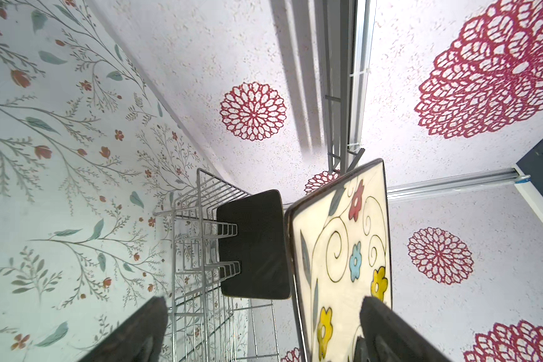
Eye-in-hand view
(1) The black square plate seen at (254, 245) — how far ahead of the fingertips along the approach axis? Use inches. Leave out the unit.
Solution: 12.1
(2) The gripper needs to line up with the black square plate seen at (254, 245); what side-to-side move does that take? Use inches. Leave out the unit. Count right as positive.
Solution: -0.7
